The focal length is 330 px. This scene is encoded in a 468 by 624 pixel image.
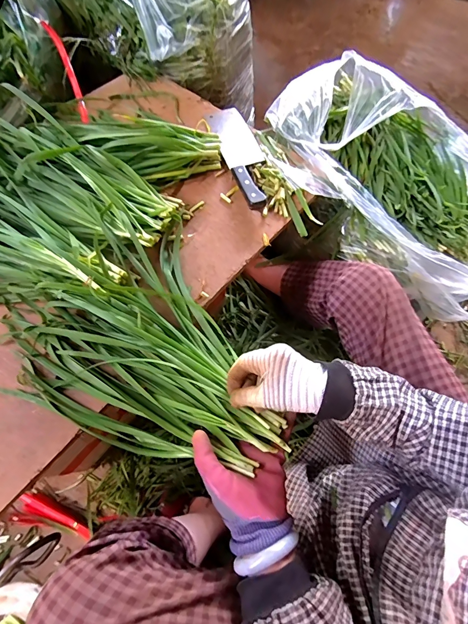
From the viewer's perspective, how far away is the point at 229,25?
69.1cm

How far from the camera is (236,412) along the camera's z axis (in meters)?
0.41

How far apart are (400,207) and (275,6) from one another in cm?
150.5

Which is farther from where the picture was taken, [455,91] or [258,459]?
[455,91]

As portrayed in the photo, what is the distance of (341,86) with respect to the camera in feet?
2.60

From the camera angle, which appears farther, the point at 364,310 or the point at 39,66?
the point at 39,66

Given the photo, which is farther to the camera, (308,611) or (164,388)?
(164,388)

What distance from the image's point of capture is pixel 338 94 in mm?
731

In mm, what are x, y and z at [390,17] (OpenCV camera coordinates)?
(754, -1421, 1610)

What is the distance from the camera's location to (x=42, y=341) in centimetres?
44.5

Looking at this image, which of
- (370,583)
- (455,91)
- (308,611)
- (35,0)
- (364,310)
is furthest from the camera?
(455,91)

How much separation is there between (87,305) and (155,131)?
325 millimetres

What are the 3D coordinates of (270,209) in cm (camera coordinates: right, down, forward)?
(6.2, -17.3, 56.4)

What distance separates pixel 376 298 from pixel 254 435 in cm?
28.0

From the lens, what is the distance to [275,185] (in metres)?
0.58

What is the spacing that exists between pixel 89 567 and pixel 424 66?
1.93 m

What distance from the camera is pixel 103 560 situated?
0.32 m

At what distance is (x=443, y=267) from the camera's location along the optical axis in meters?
0.62

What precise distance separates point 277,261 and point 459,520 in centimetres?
59.3

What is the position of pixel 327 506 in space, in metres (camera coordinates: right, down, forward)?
(0.121, 0.250, 0.429)

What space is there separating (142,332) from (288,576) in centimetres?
29.7

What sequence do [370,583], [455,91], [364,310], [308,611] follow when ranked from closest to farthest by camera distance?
[308,611]
[370,583]
[364,310]
[455,91]

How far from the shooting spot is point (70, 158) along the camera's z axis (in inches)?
20.74
